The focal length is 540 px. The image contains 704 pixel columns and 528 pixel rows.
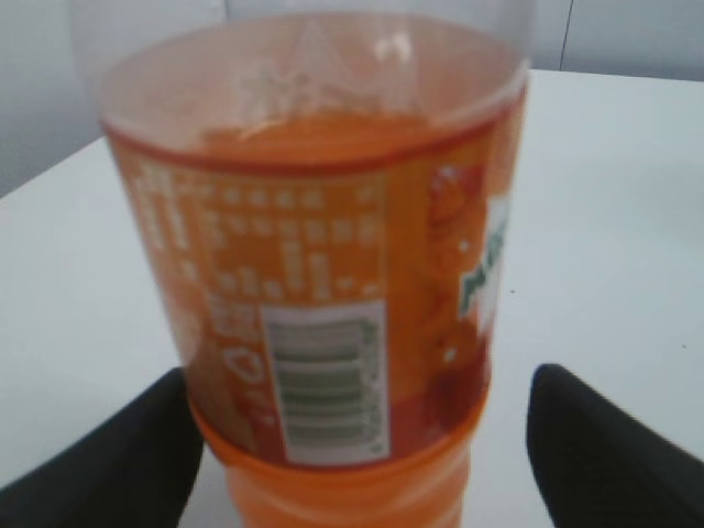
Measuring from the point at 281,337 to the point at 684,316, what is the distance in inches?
10.20

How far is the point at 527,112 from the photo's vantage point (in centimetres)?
46.2

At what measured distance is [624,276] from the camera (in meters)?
0.289

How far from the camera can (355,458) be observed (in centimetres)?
8.4

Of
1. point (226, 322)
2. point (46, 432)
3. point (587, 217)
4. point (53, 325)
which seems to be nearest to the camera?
point (226, 322)

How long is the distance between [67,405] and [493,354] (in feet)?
0.623

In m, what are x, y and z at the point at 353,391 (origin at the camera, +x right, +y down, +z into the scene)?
(0.000, 0.020, 0.075)

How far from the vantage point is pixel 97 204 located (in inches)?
14.70

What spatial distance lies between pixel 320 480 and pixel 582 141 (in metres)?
0.393

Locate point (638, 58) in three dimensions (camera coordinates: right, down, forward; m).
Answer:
(0.289, -0.189, 0.551)

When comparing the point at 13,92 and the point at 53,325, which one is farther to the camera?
the point at 13,92

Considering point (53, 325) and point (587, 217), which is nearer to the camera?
point (53, 325)

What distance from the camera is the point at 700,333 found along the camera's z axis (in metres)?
0.253

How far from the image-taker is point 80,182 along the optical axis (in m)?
0.400

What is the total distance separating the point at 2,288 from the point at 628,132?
43.9 centimetres

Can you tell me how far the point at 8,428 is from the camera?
9.00 inches

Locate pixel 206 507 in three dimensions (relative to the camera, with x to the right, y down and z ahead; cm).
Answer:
(-5.3, 9.4, 19.7)

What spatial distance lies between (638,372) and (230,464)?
20.5cm

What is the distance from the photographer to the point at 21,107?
46.4 centimetres

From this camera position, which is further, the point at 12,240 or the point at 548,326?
the point at 12,240

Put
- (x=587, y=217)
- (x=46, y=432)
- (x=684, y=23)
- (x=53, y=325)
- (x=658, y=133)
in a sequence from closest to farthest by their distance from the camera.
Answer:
(x=46, y=432)
(x=53, y=325)
(x=587, y=217)
(x=658, y=133)
(x=684, y=23)

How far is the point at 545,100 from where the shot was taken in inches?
18.93

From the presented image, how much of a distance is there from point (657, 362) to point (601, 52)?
42.7 centimetres
